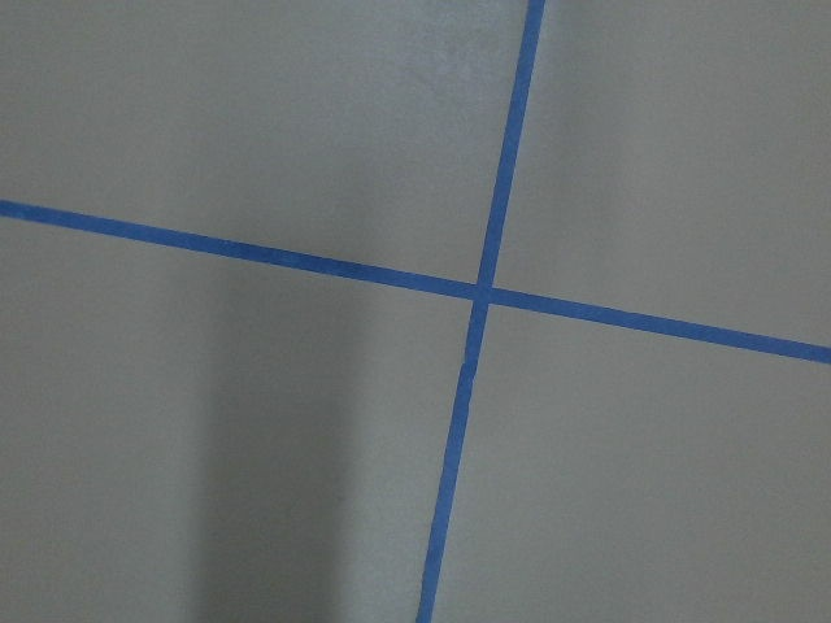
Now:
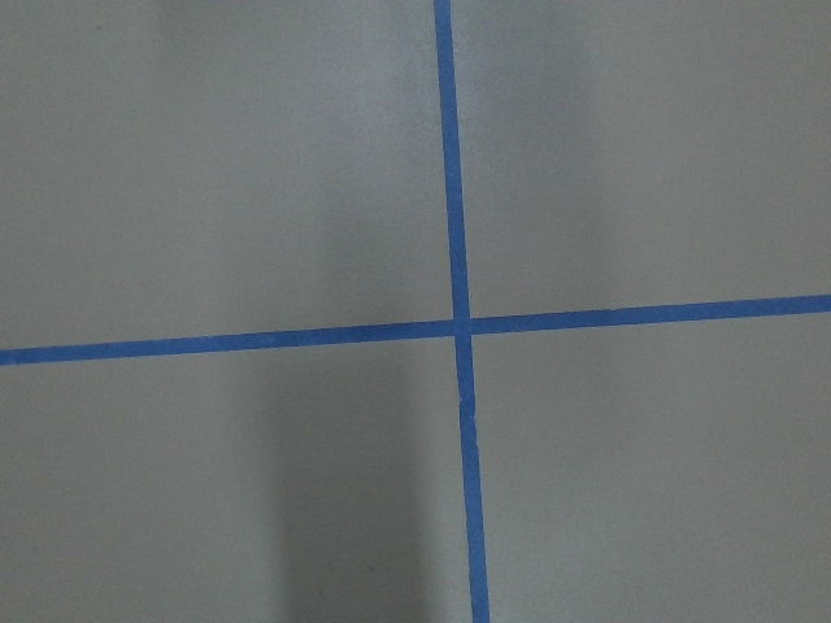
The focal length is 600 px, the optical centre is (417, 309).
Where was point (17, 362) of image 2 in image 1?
[25, 219]
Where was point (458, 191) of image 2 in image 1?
[511, 162]
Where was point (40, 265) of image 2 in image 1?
[70, 125]
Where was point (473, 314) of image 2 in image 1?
[495, 284]
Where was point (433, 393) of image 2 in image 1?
[439, 350]
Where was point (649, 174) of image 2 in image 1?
[692, 194]
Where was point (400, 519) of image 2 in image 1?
[380, 459]
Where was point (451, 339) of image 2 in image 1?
[469, 302]
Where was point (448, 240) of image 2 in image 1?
[489, 208]
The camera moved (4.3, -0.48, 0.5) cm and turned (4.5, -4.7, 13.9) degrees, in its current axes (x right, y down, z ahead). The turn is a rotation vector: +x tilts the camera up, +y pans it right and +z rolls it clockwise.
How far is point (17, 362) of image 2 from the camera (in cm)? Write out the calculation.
Same point in image 1: (25, 219)
Lens distortion: small
With the camera's turn undone = (25, 219) rotated by (-4.5, 4.7, -13.9) degrees = (88, 355)
Parallax in x = 88 - 17 = 71 px
Pixels from centre = 88 - 417 = -329 px
Depth = (focal length * move right - pixels from centre * move ahead) / parallax = (600 * 4.3 - (-329) * 0.5) / 71 = (2580 - (-164.5)) / 71 = 2744.5 / 71 = 38.7 cm
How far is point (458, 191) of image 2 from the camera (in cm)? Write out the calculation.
Same point in image 1: (511, 162)
Lens distortion: small
With the camera's turn undone = (511, 162) rotated by (-4.5, 4.7, -13.9) degrees = (527, 185)
Parallax in x = 527 - 458 = 69 px
Pixels from centre = 527 - 417 = 110 px
Depth = (focal length * move right - pixels from centre * move ahead) / parallax = (600 * 4.3 - 110 * 0.5) / 69 = (2580 - 55) / 69 = 2525 / 69 = 36.6 cm
